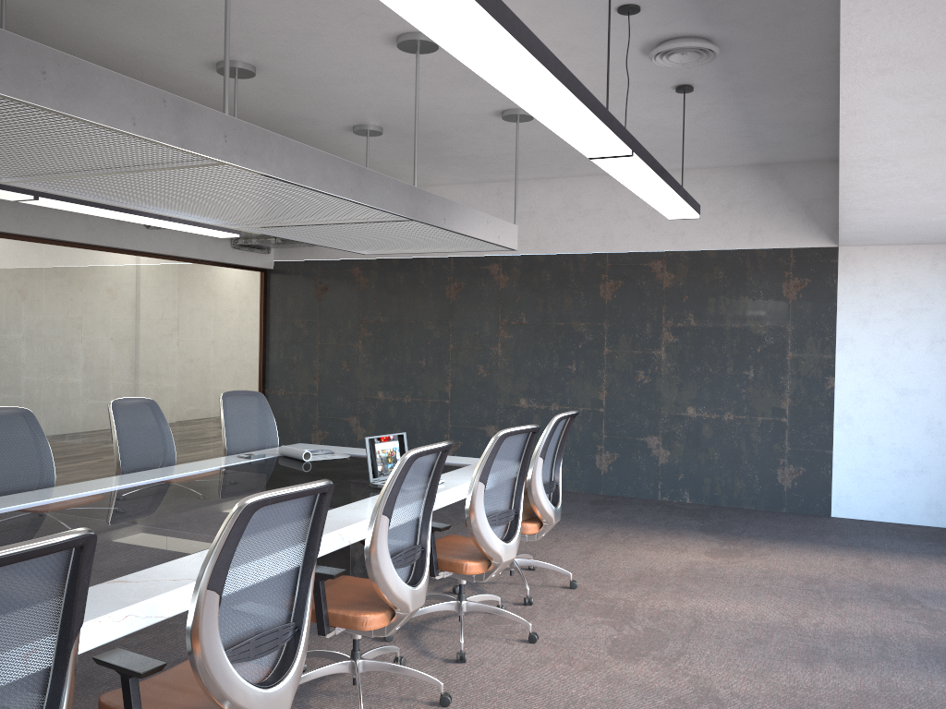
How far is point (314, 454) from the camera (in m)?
5.773
